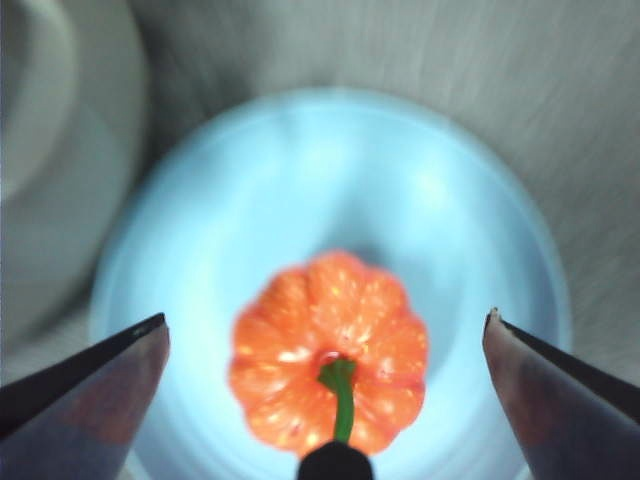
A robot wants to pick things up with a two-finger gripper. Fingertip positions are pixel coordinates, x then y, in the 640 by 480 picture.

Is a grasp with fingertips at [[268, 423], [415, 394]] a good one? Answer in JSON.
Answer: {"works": true}

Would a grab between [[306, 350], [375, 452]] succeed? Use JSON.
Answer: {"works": false, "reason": "slips"}

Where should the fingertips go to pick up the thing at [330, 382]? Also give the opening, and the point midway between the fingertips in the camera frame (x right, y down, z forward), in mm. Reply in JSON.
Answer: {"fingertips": [[321, 345], [364, 448]], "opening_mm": 37, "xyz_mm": [5, 54, 154]}

